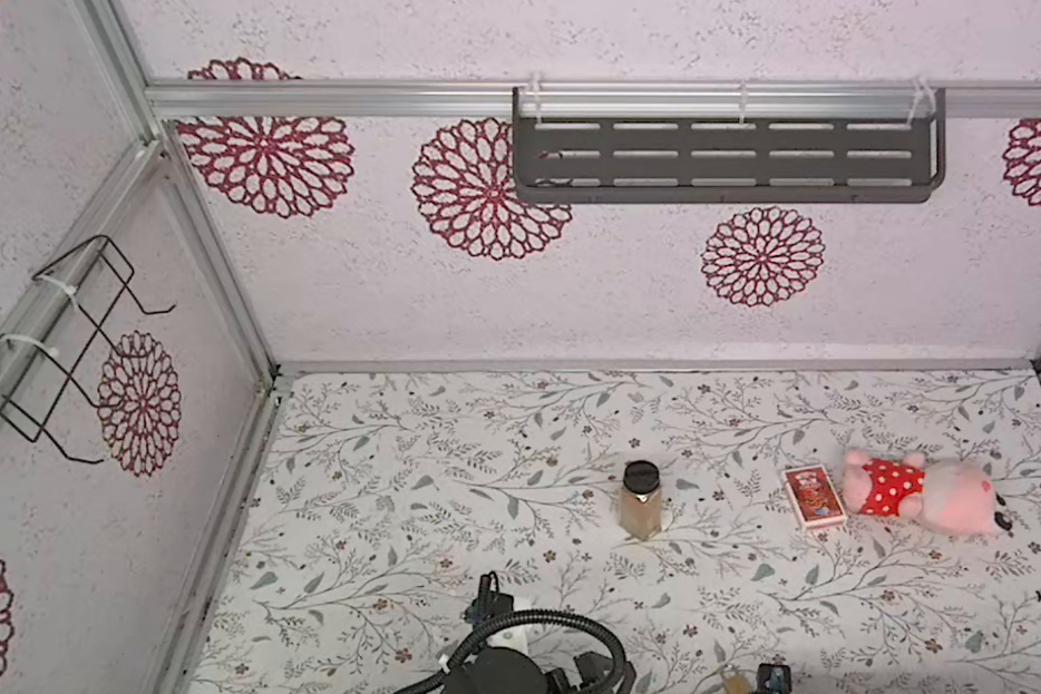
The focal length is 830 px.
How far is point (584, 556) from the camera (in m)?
1.03
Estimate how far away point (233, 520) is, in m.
1.09
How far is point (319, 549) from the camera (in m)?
1.03
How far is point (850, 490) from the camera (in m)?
1.03
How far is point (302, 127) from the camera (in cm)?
98.8
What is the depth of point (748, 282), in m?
1.19
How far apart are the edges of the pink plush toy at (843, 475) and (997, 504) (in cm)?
18.7
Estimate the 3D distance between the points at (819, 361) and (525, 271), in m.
0.47
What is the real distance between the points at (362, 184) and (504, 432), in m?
0.37
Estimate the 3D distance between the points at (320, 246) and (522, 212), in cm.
27.8
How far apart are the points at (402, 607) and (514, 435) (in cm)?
29.2
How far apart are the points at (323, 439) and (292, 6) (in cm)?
53.6
